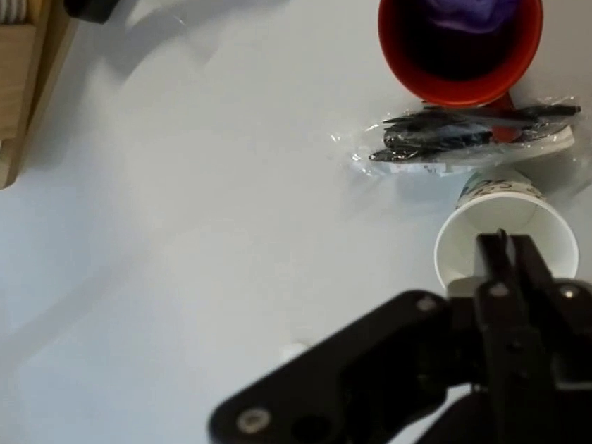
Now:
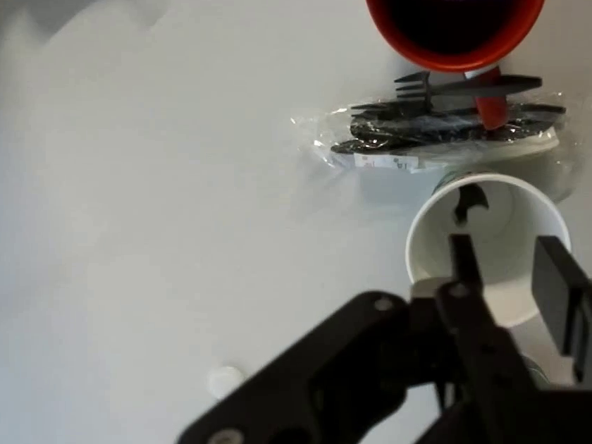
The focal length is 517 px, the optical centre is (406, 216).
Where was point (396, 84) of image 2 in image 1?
hidden
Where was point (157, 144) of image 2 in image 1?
[220, 163]
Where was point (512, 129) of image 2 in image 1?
[528, 133]
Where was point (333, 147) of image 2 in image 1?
[370, 158]
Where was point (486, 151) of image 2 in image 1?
[506, 154]
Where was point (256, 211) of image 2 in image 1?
[308, 215]
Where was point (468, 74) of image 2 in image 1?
[478, 105]
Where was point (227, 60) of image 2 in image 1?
[272, 88]
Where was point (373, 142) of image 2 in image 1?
[404, 153]
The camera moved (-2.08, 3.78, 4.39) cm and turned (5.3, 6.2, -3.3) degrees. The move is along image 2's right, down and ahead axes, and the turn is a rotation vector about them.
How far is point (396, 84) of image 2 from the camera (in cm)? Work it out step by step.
Same point in image 1: hidden, so can't triangulate
Estimated depth: about 36.2 cm
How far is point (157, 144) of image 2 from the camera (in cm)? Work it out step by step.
Same point in image 1: (220, 163)
Lens distortion: small
Corrected for the turn = (220, 163) rotated by (-5.3, -6.2, 3.3) degrees = (158, 197)
Parallax in y = 197 - 144 = 53 px
Pixels from centre = 197 - 216 = -19 px
Depth = (focal length * move down - pixels from centre * move ahead) / parallax = (517 * 3.78 - (-19) * 4.39) / 53 = (1954.26 - (-83.41)) / 53 = 2037.67 / 53 = 38.4 cm
